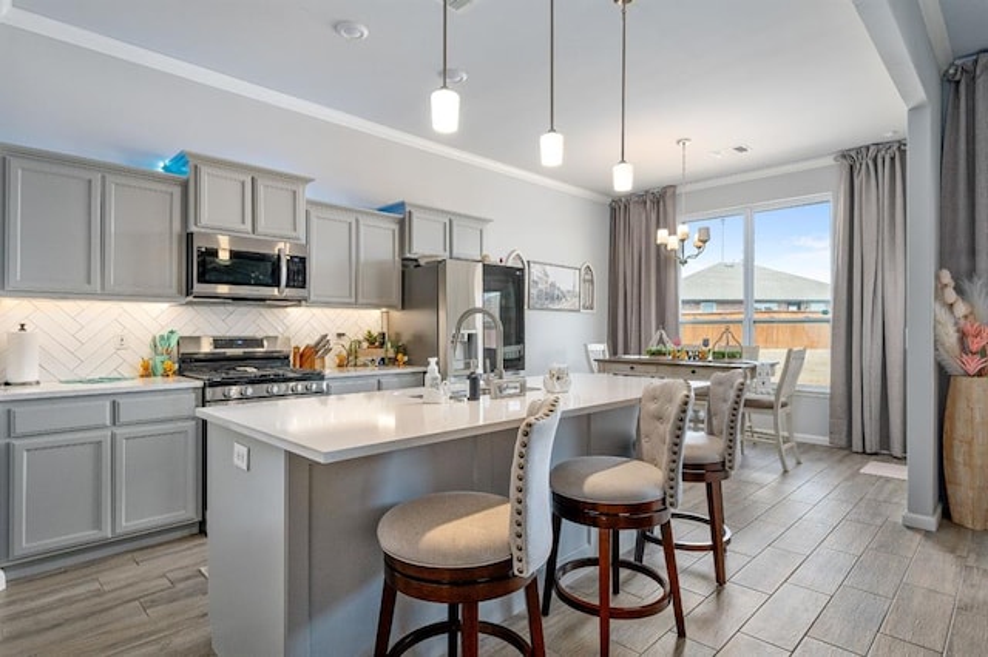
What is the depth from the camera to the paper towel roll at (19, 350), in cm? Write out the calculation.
Edges: (21, 322), (21, 385)
Physical span parallel to the image plane ≈ 34.1 cm
Span in the image = 385 − 322 = 63 px
Focal length ≈ 530 px
Depth = focal length × physical span ÷ span in the image = 530 × 34.1 ÷ 63 = 286.9 cm
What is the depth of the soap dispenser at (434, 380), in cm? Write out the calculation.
Edges: (433, 357), (433, 402)
Physical span parallel to the image plane ≈ 19.3 cm
Span in the image = 402 − 357 = 45 px
Depth = focal length × physical span ÷ span in the image = 530 × 19.3 ÷ 45 = 227.3 cm
